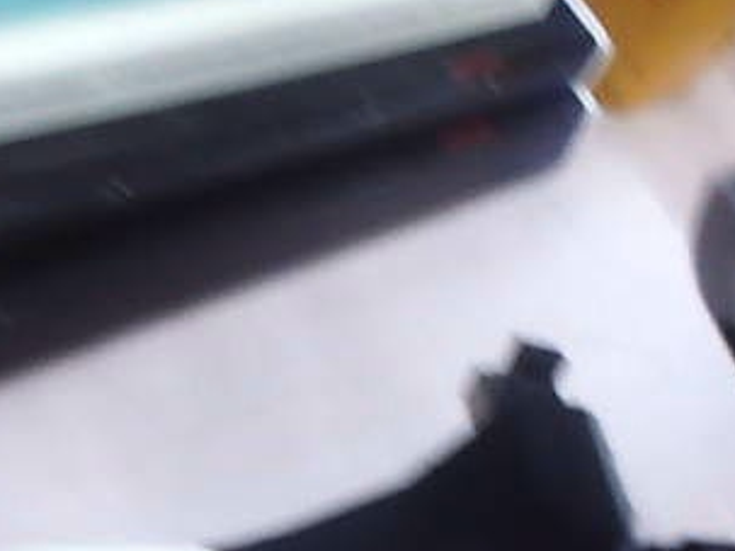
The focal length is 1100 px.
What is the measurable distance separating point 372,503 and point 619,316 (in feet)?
0.667

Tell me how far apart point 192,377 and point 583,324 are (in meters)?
0.135

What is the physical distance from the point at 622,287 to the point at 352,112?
0.415 feet

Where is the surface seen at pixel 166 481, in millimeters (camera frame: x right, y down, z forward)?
(-49, 50, 263)

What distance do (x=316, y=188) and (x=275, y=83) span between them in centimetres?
3.0

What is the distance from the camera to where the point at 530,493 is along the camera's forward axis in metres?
0.172

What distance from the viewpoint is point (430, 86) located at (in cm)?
31.0

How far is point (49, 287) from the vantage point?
0.812 feet

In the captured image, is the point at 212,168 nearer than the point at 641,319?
Yes

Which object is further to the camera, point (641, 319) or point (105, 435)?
point (641, 319)

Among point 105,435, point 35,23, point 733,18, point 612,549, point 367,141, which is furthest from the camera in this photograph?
point 733,18

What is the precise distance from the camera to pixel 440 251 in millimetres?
345

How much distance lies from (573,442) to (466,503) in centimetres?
2.0

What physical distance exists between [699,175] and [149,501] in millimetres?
260

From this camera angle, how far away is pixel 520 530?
0.563ft

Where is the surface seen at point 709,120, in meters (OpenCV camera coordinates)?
(0.135, -0.061, 0.448)

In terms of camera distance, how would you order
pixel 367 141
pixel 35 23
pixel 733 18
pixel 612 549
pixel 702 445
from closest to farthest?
pixel 612 549, pixel 35 23, pixel 367 141, pixel 702 445, pixel 733 18

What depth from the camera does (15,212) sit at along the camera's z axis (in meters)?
0.234

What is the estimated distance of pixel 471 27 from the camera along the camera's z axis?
0.324 m

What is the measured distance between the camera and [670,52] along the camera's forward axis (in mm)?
396

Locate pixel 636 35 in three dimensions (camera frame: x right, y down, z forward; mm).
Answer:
(94, -84, 396)

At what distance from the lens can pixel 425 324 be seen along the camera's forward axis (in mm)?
326

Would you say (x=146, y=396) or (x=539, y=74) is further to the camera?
(x=539, y=74)
